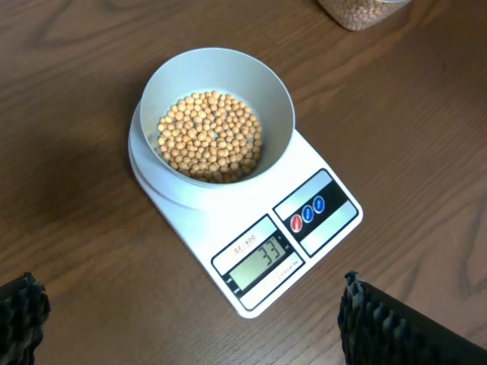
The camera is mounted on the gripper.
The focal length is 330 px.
The bowl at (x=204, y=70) lies roughly 232 millimetres from the fingertips.
From the fingertips, the distance to the white scale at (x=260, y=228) comes to 204 millimetres.
